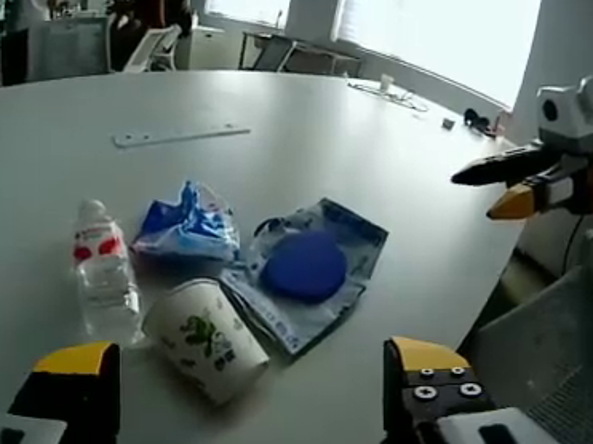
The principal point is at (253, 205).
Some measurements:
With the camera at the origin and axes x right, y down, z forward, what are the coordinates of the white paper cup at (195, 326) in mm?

(-39, 90, 222)

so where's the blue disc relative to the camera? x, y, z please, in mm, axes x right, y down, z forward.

(55, 76, 345)

